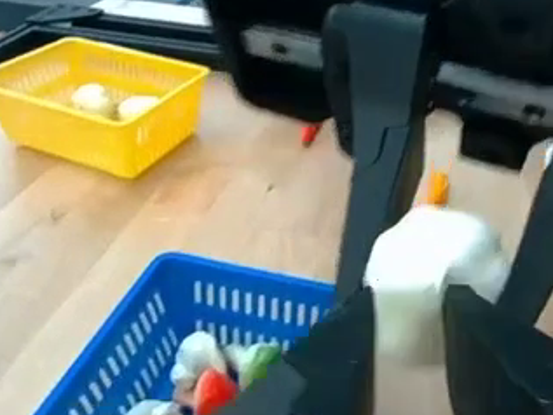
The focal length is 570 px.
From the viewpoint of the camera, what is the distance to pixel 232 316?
301 millimetres

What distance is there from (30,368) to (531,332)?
29.8cm

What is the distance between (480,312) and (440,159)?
412mm

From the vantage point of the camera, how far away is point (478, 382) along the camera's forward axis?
0.262 feet

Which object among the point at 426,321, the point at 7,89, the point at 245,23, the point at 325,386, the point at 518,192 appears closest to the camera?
the point at 325,386

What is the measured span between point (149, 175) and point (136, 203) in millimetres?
36

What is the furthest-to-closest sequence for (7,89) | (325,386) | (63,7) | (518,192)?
(63,7) > (7,89) > (518,192) > (325,386)

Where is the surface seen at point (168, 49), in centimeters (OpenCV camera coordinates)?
(-11.4, -17.0, 63.7)

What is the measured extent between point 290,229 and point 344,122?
24.3 cm

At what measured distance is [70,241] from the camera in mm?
403

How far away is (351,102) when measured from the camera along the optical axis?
0.145 metres

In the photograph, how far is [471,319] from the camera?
85 millimetres

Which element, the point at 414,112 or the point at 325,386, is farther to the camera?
the point at 414,112

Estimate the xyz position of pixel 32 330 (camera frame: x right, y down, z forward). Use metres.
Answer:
(-0.136, 0.070, 0.339)

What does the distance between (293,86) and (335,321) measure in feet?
0.412

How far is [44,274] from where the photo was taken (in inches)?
14.82

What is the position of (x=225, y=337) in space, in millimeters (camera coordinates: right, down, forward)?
(-26, 70, 309)

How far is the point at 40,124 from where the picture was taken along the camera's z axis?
18.24 inches

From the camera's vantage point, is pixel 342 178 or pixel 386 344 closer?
pixel 386 344

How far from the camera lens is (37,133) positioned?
47.5 centimetres

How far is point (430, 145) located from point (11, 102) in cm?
34.0

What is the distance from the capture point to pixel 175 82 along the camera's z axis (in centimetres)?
50.8

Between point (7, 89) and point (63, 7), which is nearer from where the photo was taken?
point (7, 89)
